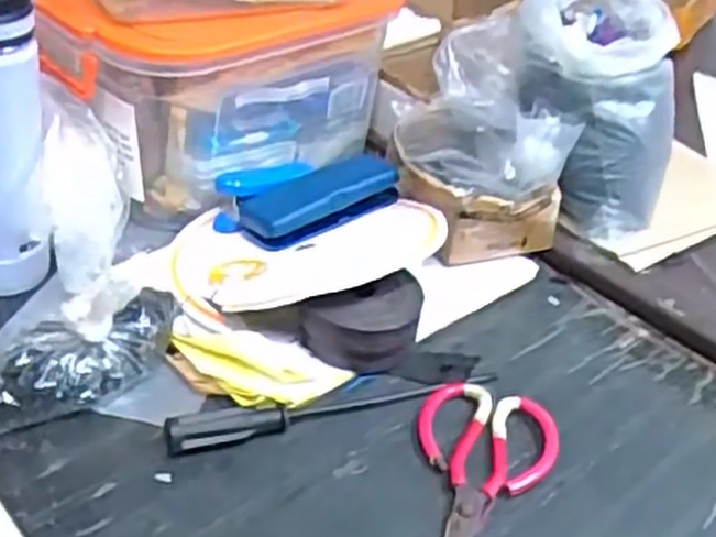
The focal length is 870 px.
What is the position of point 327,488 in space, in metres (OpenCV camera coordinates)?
(-0.021, 0.152, 0.607)

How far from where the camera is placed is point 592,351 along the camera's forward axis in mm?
756

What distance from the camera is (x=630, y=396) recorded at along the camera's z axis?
71.4cm

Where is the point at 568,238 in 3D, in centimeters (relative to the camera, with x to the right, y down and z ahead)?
(20.3, -2.9, 84.0)

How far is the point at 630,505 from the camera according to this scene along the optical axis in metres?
0.614

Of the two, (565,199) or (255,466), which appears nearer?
(255,466)

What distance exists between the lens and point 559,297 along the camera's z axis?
812 millimetres

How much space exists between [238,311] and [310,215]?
0.445 ft

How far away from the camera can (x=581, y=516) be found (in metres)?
0.604

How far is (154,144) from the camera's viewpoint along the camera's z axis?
0.827 meters

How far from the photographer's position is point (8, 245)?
709mm

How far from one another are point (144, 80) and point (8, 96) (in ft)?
0.428

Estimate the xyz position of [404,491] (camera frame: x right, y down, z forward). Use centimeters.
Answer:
(3.2, 15.3, 60.3)

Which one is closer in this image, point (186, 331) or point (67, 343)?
point (67, 343)

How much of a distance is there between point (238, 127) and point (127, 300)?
26.3 centimetres

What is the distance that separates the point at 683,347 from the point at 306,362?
33.5cm

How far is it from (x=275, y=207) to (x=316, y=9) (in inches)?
7.39

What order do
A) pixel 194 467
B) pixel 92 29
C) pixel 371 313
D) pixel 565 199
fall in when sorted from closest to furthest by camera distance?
pixel 194 467
pixel 371 313
pixel 92 29
pixel 565 199

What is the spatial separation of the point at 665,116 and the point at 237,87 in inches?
16.09

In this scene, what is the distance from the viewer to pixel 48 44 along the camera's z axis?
77.6cm

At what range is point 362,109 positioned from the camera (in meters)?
0.907

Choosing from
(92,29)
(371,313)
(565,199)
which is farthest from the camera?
(565,199)

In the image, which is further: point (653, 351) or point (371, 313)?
point (653, 351)
